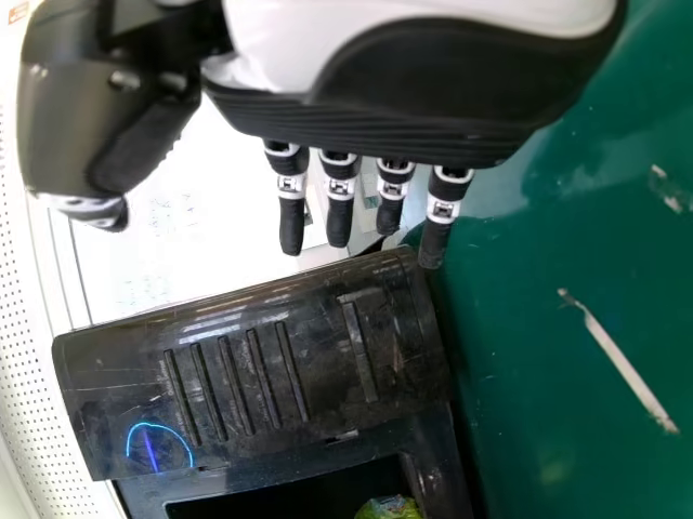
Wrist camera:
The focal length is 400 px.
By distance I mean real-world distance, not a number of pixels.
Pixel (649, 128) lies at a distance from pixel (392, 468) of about 0.289 m.
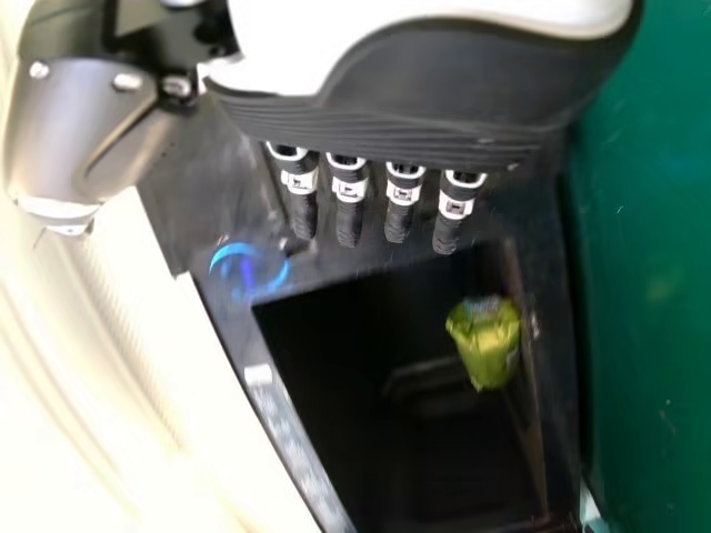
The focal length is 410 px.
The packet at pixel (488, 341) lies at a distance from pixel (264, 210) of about 0.190 m.
